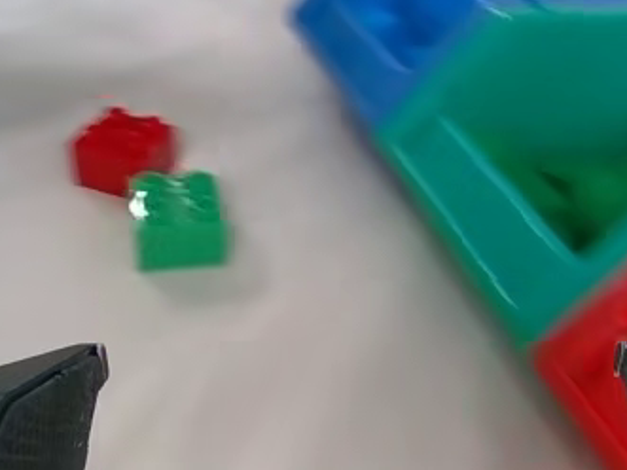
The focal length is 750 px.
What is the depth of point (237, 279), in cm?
25.8
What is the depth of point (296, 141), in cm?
32.8
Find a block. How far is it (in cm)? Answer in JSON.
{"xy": [124, 144], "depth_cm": 28.1}
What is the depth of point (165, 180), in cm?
26.6
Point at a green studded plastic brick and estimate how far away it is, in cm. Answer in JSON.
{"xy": [175, 207], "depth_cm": 25.7}
